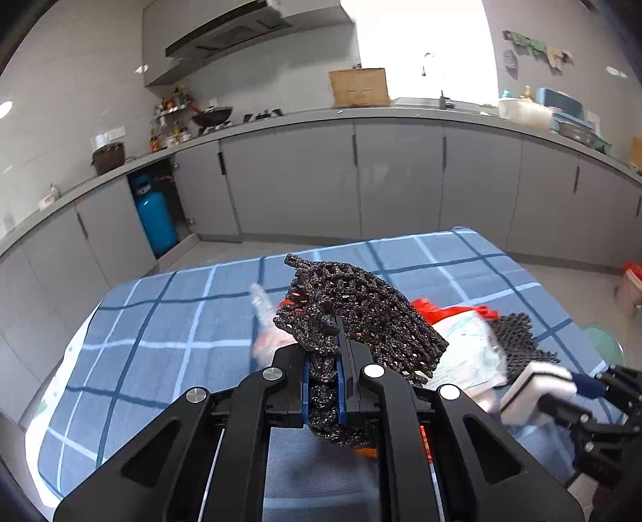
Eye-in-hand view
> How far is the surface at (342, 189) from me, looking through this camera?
124.1 cm
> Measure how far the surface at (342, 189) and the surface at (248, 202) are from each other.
60.5 cm
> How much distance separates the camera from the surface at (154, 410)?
21.7 cm
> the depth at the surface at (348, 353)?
9.1 cm
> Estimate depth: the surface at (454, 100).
118.3 cm
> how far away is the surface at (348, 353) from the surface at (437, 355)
6.0 cm
